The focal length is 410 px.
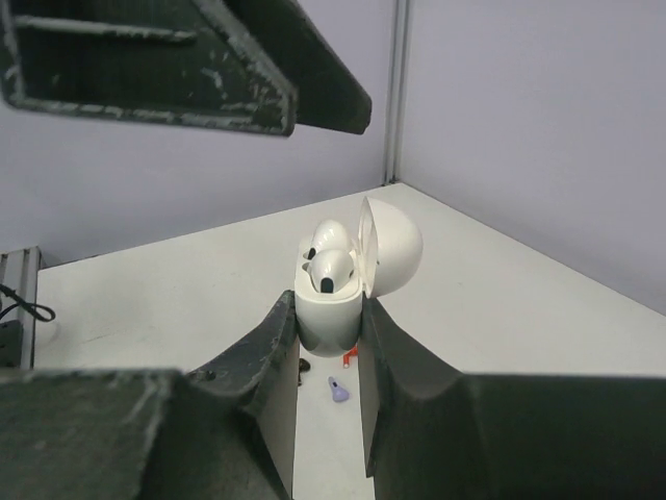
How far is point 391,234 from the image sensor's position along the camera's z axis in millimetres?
119

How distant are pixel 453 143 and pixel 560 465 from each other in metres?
0.82

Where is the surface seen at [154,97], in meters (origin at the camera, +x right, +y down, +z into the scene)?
(-0.053, -0.045, 0.118)

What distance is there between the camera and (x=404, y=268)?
0.12m

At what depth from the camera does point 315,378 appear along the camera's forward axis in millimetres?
430

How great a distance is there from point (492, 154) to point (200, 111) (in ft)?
2.27

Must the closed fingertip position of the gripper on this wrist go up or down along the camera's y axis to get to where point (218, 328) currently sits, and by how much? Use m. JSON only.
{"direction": "down", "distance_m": 0.075}

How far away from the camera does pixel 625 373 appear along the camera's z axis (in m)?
0.44

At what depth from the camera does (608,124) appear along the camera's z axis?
542 millimetres

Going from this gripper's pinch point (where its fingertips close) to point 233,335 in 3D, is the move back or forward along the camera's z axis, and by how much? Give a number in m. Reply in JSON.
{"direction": "forward", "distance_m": 0.337}

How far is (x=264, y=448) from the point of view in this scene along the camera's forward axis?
0.213 feet

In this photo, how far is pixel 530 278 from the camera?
59.0 centimetres

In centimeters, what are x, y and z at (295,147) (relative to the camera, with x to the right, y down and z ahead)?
(-8.1, -21.5, 82.6)

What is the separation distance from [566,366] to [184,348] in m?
0.43

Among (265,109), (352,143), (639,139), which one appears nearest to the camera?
(265,109)

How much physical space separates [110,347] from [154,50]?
44.5 centimetres

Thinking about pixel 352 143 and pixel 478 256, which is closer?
pixel 478 256

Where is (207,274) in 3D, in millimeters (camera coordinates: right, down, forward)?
(-188, 32, 598)

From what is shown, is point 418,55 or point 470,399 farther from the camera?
point 418,55

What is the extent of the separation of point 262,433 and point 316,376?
0.38m

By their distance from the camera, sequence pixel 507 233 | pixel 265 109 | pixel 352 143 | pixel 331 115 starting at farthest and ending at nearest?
pixel 352 143 → pixel 507 233 → pixel 331 115 → pixel 265 109

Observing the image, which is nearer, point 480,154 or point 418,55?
point 480,154

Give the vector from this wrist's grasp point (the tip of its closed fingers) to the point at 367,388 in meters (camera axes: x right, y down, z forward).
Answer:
(0.010, 0.019, -0.040)

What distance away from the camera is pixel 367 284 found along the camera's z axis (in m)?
0.12

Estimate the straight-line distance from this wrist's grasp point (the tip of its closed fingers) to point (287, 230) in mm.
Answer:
574

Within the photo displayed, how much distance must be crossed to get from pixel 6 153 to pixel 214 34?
0.67 meters

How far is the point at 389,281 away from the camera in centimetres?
11.8
